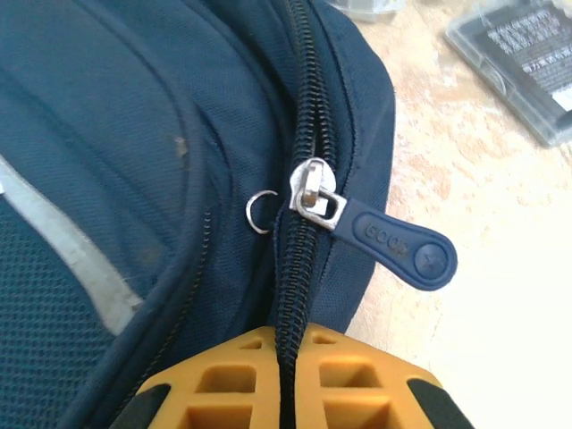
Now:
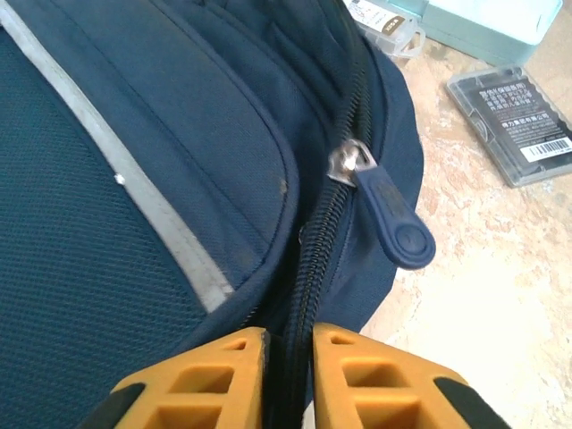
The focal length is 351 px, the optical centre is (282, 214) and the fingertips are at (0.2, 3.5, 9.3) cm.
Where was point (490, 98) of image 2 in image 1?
[503, 39]
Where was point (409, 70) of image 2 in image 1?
[397, 25]
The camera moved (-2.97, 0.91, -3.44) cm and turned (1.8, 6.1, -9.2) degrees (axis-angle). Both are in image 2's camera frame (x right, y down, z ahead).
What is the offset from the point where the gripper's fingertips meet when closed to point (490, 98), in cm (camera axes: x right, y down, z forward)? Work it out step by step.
In image 1: (503, 39)
Lens distortion: small
With the camera's turn undone = (503, 39) rotated by (-1.8, -6.1, 9.2) degrees = (473, 94)
Parallax in x = 473 − 490 = -17 px
Pixels from centre = 473 − 282 = 191 px
Depth = (focal length × move right − pixels from centre × move ahead) / parallax = (351 × (-2.97) − 191 × (-3.44)) / (-17) = (-1042.47 − (-657.04)) / (-17) = -385.43 / (-17) = 22.7 cm
Right of the camera = (x − centre x) × depth / focal length = (490 − 282) × 22.7 / 351 = 13.5 cm
Down from the camera = (y − centre y) × depth / focal length = (98 − 214) × 22.7 / 351 = -7.5 cm
Offset = (right, down, depth) − fingertips = (13.5, -7.5, 22.7) − (0.2, 3.5, 9.3) = (13.3, -11.0, 13.4) cm
Would the fingertips close on that exact spot? no
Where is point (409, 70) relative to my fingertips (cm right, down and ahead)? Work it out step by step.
In image 1: (397, 25)
Lens distortion: small
With the camera's turn undone = (397, 25) rotated by (-1.8, -6.1, 9.2) degrees = (382, 62)
Parallax in x = 382 − 409 = -27 px
Pixels from centre = 382 − 282 = 100 px
Depth = (focal length × move right − pixels from centre × move ahead) / parallax = (351 × (-2.97) − 100 × (-3.44)) / (-27) = (-1042.47 − (-344)) / (-27) = -698.47 / (-27) = 25.9 cm
Right of the camera = (x − centre x) × depth / focal length = (409 − 282) × 25.9 / 351 = 9.4 cm
Down from the camera = (y − centre y) × depth / focal length = (70 − 214) × 25.9 / 351 = -10.6 cm
Offset = (right, down, depth) − fingertips = (9.4, -10.6, 25.9) − (0.2, 3.5, 9.3) = (9.2, -14.1, 16.6) cm
Would the fingertips close on that exact spot? no
